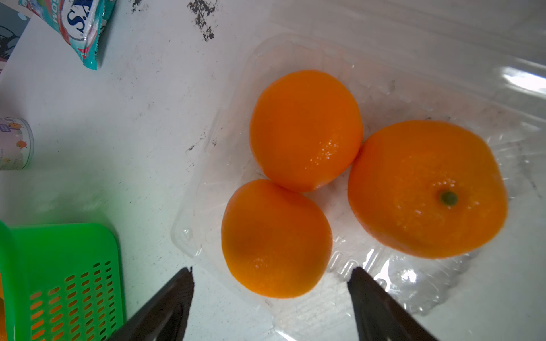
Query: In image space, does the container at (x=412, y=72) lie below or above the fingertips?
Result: above
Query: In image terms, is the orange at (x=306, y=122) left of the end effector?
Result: no
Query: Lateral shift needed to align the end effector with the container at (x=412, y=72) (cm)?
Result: right 10.4 cm
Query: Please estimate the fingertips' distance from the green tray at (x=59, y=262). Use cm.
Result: 21.1 cm
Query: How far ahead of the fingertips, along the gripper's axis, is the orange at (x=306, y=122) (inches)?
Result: 1.8 in
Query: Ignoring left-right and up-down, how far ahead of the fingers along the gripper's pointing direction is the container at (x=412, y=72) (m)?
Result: 0.095 m
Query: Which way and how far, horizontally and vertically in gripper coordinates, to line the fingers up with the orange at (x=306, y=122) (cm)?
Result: right 1.9 cm, up 6.1 cm
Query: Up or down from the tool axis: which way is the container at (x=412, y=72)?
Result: up
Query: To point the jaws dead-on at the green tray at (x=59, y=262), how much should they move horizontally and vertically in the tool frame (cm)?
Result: left 19.4 cm, down 6.1 cm
